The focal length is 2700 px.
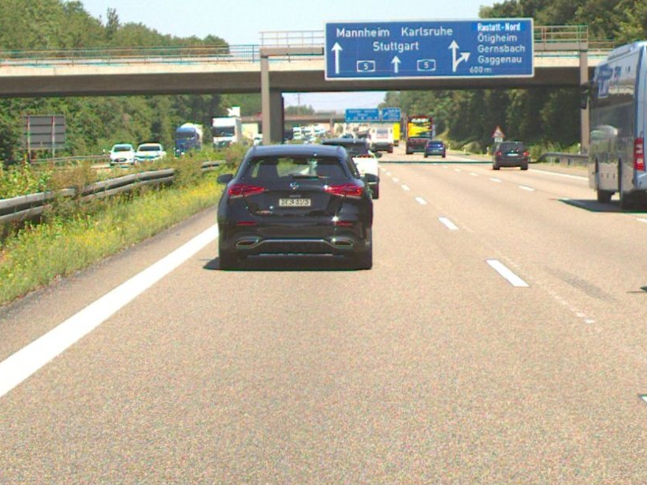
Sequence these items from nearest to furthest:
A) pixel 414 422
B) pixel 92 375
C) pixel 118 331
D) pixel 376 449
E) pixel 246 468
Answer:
pixel 246 468, pixel 376 449, pixel 414 422, pixel 92 375, pixel 118 331

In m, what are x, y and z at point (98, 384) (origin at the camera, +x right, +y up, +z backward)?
(-1.38, -0.87, -16.72)

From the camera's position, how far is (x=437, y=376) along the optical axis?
17.4 m

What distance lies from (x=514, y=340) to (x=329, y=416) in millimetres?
5629

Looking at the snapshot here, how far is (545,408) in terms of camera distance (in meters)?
15.5

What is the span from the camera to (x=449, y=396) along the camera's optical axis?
16019 millimetres

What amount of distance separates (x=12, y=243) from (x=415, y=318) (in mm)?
8572

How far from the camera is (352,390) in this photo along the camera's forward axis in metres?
16.3

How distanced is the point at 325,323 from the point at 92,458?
946cm

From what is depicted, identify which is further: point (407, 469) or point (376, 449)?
point (376, 449)

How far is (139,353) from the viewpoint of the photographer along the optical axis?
19.1 metres

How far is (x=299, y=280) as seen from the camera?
2863cm

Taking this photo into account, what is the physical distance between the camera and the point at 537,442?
44.6 feet

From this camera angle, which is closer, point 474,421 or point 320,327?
point 474,421

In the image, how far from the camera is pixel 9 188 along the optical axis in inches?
1233

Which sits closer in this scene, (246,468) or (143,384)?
(246,468)

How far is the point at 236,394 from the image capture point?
16177 millimetres

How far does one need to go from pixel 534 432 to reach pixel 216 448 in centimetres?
179

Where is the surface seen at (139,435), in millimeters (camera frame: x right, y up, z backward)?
(-943, -979, -13841)

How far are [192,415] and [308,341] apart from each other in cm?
530

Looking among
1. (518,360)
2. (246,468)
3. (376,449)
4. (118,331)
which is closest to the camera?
(246,468)

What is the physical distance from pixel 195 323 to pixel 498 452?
905 centimetres

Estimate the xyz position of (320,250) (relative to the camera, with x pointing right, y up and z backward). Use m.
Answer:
(-0.03, -0.08, -28.69)
